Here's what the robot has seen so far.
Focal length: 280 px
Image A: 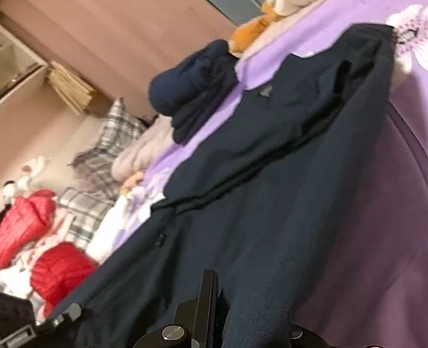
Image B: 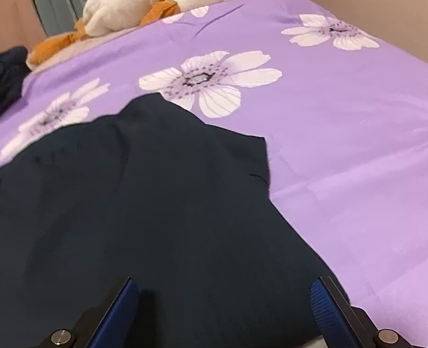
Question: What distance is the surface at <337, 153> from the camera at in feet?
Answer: About 0.7 ft.

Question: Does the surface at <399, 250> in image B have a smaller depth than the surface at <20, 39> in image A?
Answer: Yes.

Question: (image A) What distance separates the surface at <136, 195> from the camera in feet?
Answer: About 3.1 ft.

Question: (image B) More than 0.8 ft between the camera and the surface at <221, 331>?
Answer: No.

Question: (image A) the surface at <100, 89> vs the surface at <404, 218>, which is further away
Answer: The surface at <100, 89>.

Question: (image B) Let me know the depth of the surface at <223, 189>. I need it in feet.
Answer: About 0.5 ft.

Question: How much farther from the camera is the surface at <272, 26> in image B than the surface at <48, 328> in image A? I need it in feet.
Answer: 1.1 ft.

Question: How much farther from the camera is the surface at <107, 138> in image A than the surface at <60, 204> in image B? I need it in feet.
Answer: 4.2 ft.

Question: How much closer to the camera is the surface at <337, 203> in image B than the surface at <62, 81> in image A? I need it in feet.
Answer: 5.0 ft.

